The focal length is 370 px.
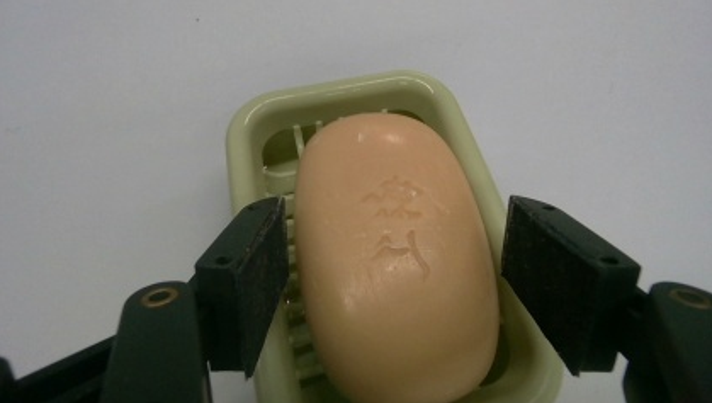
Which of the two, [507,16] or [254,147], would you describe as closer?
[254,147]

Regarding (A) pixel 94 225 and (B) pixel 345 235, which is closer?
(B) pixel 345 235

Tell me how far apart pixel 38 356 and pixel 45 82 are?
12.4 centimetres

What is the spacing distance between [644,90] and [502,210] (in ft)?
0.405

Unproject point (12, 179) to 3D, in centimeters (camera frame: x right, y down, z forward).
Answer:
(-14.3, -0.9, 15.3)

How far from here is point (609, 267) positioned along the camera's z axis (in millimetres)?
64

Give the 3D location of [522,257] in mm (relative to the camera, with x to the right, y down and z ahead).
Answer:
(39, 13, 87)

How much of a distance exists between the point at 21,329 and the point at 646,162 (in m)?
0.257

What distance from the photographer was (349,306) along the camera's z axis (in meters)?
0.073

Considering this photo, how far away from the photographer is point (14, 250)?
141mm

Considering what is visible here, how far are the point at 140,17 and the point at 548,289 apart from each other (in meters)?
0.221

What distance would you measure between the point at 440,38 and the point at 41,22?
204mm

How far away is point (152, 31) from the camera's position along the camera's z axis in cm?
18.6

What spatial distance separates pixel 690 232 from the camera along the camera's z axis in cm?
14.8

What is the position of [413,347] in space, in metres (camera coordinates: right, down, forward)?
(0.013, 0.032, 0.080)

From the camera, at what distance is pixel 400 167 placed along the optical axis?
0.084 meters

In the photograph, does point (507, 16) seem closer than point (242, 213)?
No

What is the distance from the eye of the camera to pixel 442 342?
0.281 feet

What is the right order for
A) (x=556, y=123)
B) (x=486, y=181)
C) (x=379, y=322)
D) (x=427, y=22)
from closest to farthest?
(x=379, y=322) → (x=486, y=181) → (x=556, y=123) → (x=427, y=22)

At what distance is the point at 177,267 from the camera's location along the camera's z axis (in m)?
0.140

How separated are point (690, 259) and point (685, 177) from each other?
0.124 feet

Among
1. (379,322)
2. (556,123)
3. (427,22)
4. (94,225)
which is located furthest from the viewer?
(427,22)

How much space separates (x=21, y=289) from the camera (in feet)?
0.445
